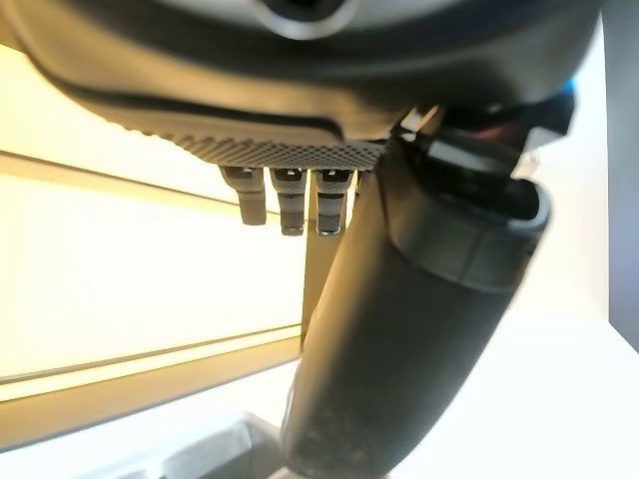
**distance from camera to the spot at (x=239, y=160)?**
8.1cm

**From where this photo was taken, how far away is the spot at (x=337, y=415)?**
7.3cm

**What depth does the camera see the spot at (x=480, y=348) at?**
6.2cm

**Is the spot at (x=325, y=410) at less than 20cm from the camera?**
Yes

